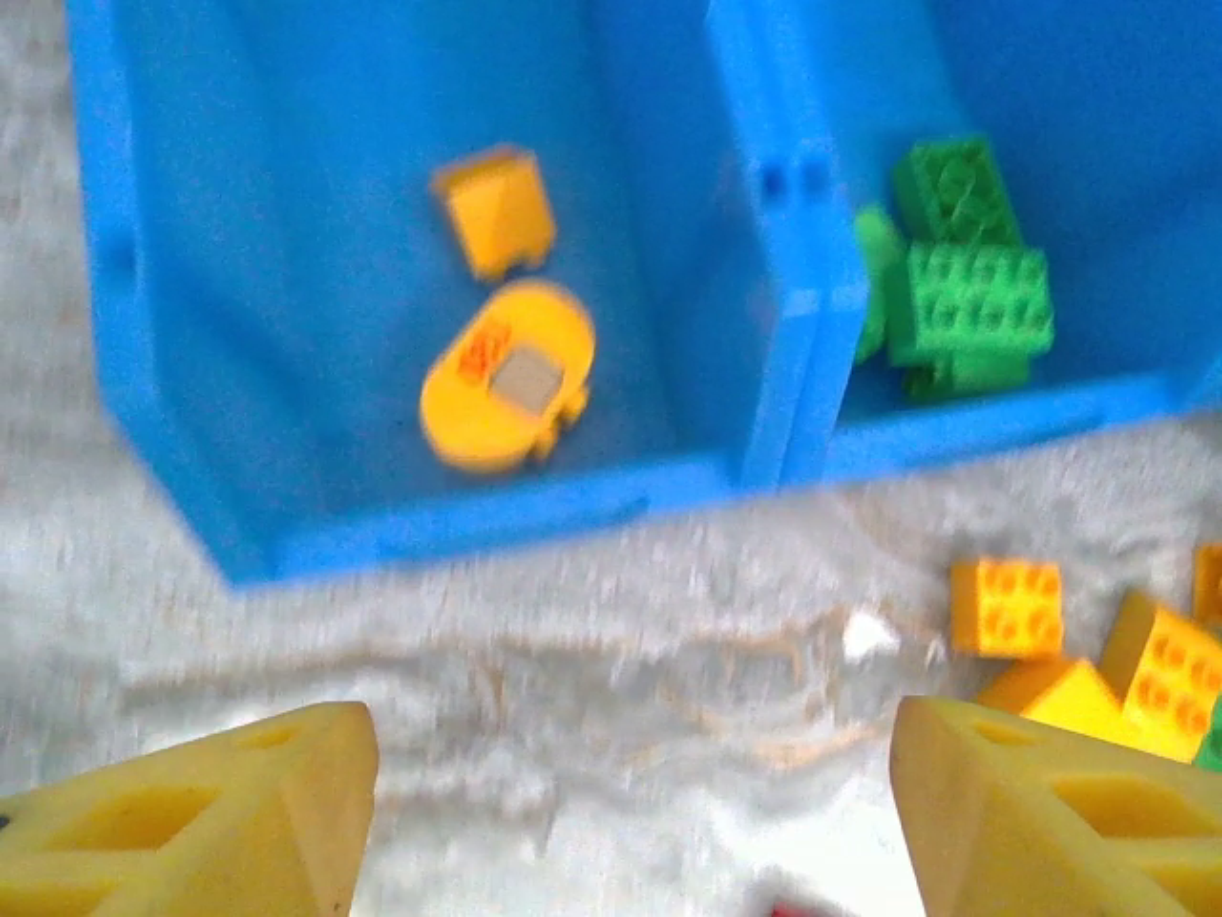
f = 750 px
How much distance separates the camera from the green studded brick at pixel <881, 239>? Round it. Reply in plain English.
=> The depth of the green studded brick at pixel <881, 239> is 26 centimetres.
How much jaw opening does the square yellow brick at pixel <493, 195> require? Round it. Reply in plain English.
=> Width-wise, the square yellow brick at pixel <493, 195> comes in at 3 centimetres.
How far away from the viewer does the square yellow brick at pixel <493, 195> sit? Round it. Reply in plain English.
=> The distance between the lens and the square yellow brick at pixel <493, 195> is 25 centimetres.
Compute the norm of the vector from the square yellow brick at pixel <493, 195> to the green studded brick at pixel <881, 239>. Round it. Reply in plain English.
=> Straight-line distance, the square yellow brick at pixel <493, 195> to the green studded brick at pixel <881, 239>: 13 centimetres.
